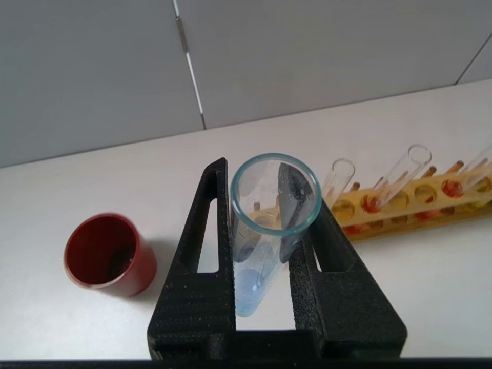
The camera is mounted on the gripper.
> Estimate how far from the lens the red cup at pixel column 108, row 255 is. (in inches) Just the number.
16.8
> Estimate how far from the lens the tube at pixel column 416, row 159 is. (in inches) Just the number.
10.0
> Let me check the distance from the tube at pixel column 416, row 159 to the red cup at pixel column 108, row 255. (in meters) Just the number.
0.363
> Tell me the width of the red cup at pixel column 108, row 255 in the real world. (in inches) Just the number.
4.0
